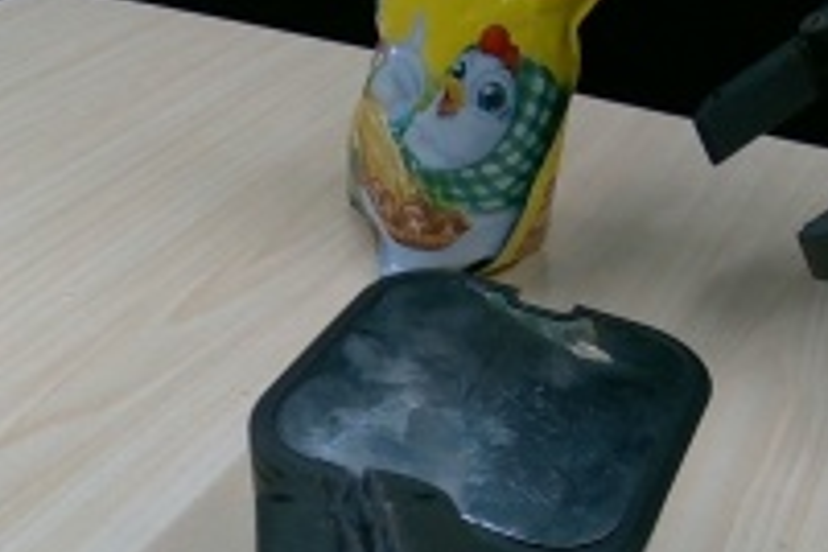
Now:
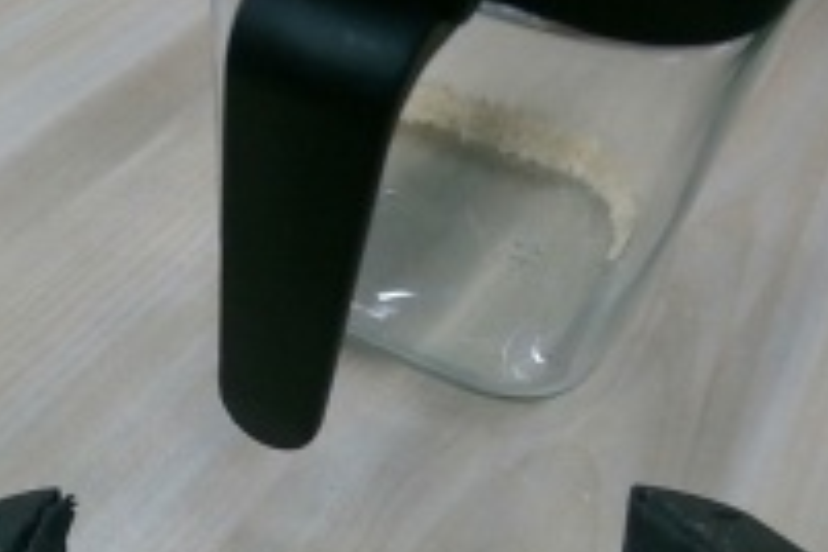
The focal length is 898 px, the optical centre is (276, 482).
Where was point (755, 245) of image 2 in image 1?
out of view
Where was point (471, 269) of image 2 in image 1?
out of view
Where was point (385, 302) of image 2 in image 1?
out of view
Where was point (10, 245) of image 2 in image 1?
out of view
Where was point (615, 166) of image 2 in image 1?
out of view
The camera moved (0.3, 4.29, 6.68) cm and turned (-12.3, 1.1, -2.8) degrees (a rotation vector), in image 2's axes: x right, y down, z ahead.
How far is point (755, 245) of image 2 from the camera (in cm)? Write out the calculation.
In image 1: out of view, so can't triangulate
Depth ≈ 17.7 cm
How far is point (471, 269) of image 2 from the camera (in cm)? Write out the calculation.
In image 1: out of view, so can't triangulate
Depth ≈ 17.0 cm
